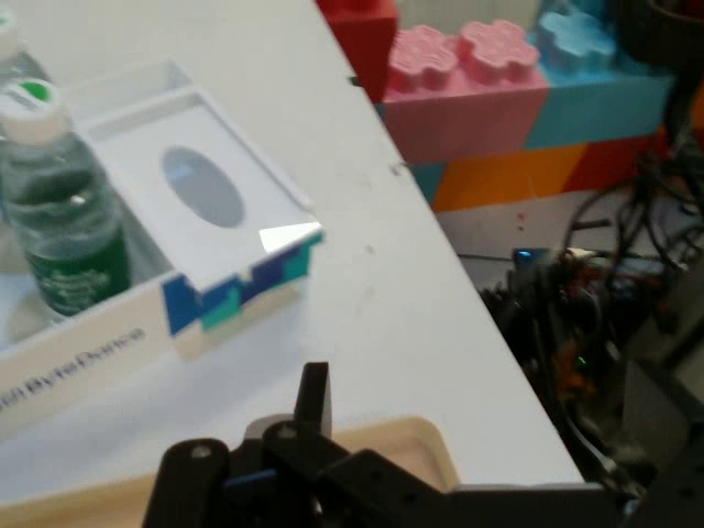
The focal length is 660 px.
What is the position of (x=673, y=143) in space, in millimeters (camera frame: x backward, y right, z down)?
(-1282, 612, -229)

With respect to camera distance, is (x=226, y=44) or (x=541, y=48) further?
(x=541, y=48)

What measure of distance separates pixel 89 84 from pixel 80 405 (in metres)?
0.25

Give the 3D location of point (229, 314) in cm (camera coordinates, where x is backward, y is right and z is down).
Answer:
(-48.1, -8.9, 3.7)

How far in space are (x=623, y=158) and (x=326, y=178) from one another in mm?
993

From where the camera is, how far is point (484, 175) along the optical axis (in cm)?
129.2

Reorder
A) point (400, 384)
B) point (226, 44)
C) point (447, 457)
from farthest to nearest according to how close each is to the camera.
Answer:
point (226, 44) > point (400, 384) > point (447, 457)

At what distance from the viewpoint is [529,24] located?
1.26 metres

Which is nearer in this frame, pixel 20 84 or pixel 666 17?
pixel 20 84

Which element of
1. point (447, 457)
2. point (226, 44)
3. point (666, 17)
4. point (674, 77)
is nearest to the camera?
point (447, 457)

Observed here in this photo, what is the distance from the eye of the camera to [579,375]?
2.622 feet

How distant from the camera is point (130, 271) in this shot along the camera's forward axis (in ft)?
1.47

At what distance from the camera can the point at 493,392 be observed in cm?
47.8

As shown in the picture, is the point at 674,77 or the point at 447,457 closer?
the point at 447,457

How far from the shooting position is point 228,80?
658 mm

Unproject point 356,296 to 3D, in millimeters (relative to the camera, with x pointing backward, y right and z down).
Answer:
(-516, 3, 26)

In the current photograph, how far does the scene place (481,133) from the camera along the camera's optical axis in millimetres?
1188

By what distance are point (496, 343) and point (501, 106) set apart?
738 millimetres

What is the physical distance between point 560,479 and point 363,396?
0.460 feet

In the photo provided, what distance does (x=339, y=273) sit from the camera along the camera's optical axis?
1.731 ft

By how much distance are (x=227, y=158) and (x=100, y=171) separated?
0.11 m

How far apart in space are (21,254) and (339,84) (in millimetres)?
340

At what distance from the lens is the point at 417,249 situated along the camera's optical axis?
55.2 centimetres
